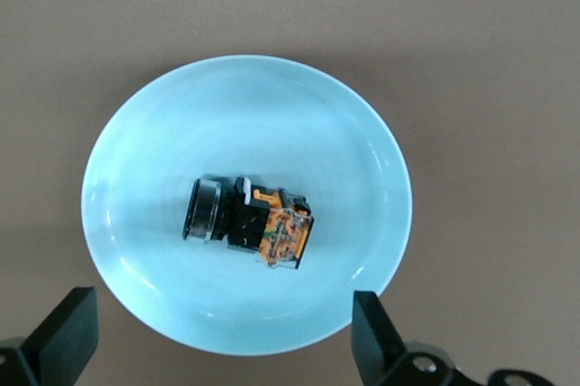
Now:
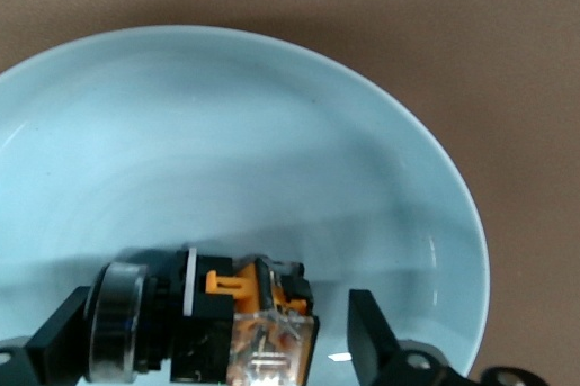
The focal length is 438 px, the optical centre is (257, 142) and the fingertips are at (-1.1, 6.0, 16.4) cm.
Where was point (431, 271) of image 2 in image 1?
[382, 203]
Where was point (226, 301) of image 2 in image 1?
[265, 204]
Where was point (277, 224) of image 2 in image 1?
[295, 170]
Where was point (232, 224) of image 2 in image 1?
[269, 167]
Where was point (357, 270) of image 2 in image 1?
[339, 200]
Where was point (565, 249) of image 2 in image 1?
[461, 205]
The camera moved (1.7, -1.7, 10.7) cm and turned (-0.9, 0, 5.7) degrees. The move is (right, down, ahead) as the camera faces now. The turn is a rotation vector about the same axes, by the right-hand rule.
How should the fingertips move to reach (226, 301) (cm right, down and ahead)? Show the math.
In image 1: (265, 204)
Lens distortion: small
Corrected for the turn = (265, 204) rotated by (0.9, 0, -5.7) degrees = (271, 196)
Parallax in y = 196 - 301 = -105 px
Pixels from centre = 196 - 142 = 54 px
Depth = (focal length * move down - pixels from centre * move ahead) / parallax = (438 * (-1.7) - 54 * 10.7) / (-105) = (-744.6 - 577.8) / (-105) = -1322.4 / (-105) = 12.6 cm
Right of the camera = (x - centre x) * depth / focal length = (226 - 257) * 12.6 / 438 = -0.9 cm
Down from the camera = (y - centre y) * depth / focal length = (301 - 142) * 12.6 / 438 = 4.6 cm
Offset = (right, down, depth) - fingertips = (-0.9, 4.6, 12.6) - (-1.1, 6.0, 16.4) = (0.2, -1.4, -3.8) cm
Between the fingers? maybe
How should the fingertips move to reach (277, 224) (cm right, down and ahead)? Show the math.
In image 1: (295, 170)
Lens distortion: small
Corrected for the turn = (295, 170) rotated by (0.9, 0, -5.7) degrees = (297, 159)
Parallax in y = 159 - 224 = -65 px
Pixels from centre = 159 - 142 = 17 px
Depth = (focal length * move down - pixels from centre * move ahead) / parallax = (438 * (-1.7) - 17 * 10.7) / (-65) = (-744.6 - 181.9) / (-65) = -926.5 / (-65) = 14.3 cm
Right of the camera = (x - centre x) * depth / focal length = (277 - 257) * 14.3 / 438 = 0.7 cm
Down from the camera = (y - centre y) * depth / focal length = (224 - 142) * 14.3 / 438 = 2.7 cm
Offset = (right, down, depth) - fingertips = (0.7, 2.7, 14.3) - (-1.1, 6.0, 16.4) = (1.8, -3.3, -2.1) cm
Between the fingers? no
